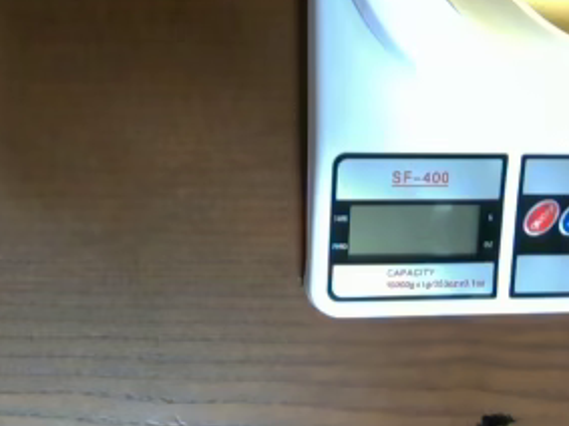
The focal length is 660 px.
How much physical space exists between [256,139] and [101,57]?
68mm

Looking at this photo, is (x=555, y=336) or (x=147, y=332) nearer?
(x=147, y=332)

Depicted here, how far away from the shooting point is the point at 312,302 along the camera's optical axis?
25.5 centimetres

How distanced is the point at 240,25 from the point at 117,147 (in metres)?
0.068

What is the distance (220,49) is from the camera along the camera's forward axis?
0.842ft

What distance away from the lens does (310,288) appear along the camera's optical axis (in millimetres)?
252

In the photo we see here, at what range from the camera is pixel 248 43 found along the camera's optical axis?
0.852 ft

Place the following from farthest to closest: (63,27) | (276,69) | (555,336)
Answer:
(555,336), (276,69), (63,27)

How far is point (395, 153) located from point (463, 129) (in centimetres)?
2.7

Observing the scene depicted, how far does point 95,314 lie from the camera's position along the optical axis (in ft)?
0.798

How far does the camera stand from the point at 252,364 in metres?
0.260

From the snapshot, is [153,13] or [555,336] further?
[555,336]

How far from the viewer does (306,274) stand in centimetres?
25.3

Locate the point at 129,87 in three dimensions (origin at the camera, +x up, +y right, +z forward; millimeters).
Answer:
(48, -60, 247)

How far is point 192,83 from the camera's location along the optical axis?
25.4 centimetres

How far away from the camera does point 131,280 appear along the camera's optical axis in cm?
24.7

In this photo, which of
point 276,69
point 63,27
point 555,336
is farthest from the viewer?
point 555,336

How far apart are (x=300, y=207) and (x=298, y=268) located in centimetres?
2.4

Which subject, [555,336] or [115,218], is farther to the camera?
[555,336]

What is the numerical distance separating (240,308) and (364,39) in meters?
0.111

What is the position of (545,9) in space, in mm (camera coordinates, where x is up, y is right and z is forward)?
(70, 88, 246)

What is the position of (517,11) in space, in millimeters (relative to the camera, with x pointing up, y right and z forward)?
(56, 63, 198)

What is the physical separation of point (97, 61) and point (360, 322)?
0.481ft
